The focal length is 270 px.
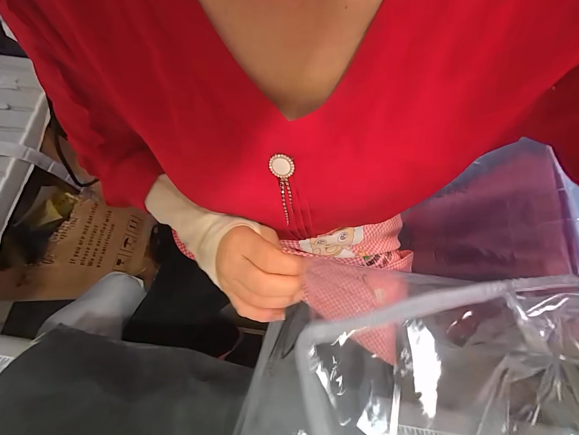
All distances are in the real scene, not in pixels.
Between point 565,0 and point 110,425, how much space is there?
481 millimetres

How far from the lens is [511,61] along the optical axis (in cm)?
15.1

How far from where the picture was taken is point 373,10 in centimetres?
14.7

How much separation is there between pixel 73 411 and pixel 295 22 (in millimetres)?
416

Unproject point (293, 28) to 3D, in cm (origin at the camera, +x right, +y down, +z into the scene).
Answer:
(0.2, -11.3, 16.0)

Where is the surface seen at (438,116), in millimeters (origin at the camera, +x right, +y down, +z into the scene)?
(96, -65, 172)

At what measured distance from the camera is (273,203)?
228 millimetres

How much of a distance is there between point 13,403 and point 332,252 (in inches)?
16.22

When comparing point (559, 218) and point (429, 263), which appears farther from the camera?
point (429, 263)

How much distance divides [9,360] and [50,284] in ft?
1.215

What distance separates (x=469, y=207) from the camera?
530 millimetres

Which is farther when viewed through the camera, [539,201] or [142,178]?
[539,201]

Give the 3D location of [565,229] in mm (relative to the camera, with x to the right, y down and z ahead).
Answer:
(369, 17, 357)

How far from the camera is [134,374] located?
29.1 cm

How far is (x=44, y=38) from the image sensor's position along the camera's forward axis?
17.9cm

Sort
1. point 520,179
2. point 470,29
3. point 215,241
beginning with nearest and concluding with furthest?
point 470,29 < point 215,241 < point 520,179

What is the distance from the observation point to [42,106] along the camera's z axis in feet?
1.309

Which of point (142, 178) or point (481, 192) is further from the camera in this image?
point (481, 192)

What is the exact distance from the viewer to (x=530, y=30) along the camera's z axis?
143mm

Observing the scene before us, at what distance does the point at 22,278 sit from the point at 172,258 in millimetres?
300

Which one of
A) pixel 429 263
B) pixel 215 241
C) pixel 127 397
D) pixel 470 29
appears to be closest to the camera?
pixel 470 29

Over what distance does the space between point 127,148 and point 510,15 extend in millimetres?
336

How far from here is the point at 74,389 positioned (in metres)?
0.291
